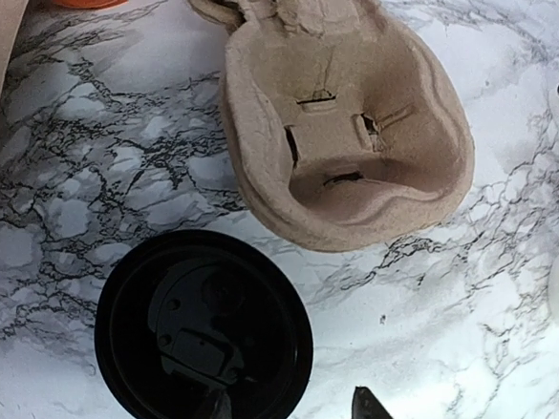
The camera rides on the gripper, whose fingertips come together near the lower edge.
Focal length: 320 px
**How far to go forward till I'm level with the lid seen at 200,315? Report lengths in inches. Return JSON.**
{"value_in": 1.8}

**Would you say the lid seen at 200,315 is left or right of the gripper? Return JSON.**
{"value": "left"}

